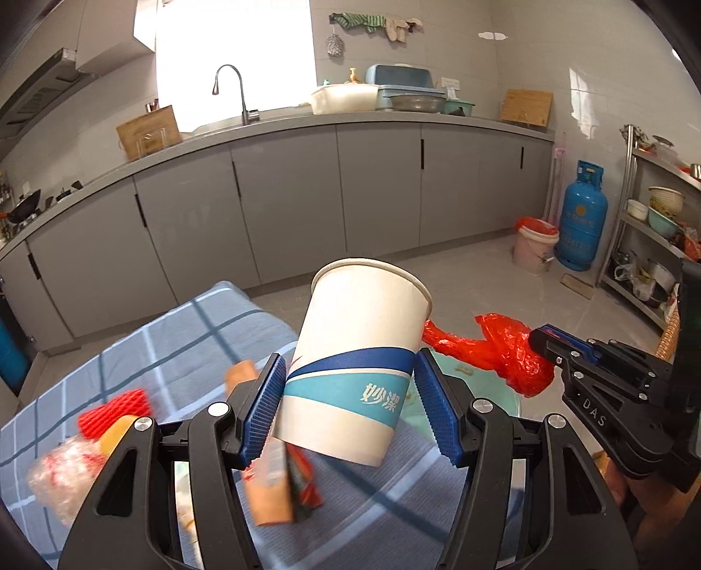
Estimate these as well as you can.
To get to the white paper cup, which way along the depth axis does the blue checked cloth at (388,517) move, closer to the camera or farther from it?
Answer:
closer
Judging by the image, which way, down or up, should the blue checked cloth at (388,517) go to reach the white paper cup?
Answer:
up
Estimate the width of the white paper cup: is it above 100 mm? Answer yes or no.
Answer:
no
